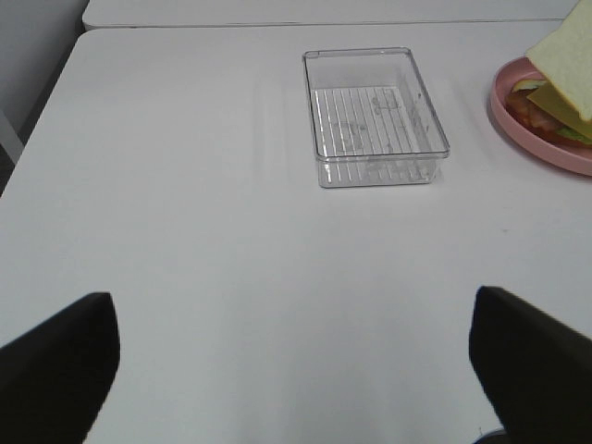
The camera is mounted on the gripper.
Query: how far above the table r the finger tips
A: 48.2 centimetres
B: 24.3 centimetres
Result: B
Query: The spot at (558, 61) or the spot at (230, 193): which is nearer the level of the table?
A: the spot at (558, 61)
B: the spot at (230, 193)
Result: B
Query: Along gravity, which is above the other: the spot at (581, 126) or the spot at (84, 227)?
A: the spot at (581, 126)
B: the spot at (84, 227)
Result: A
